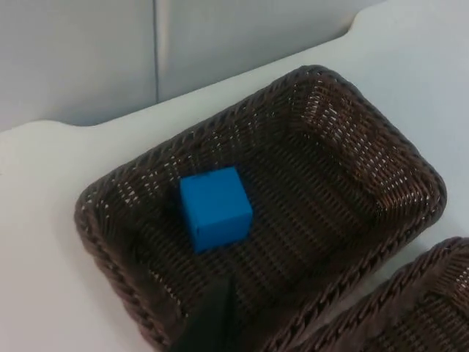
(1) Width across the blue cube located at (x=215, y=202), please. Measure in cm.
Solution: 5.4 centimeters.
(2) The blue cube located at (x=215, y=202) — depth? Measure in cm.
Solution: 37.3 centimeters.
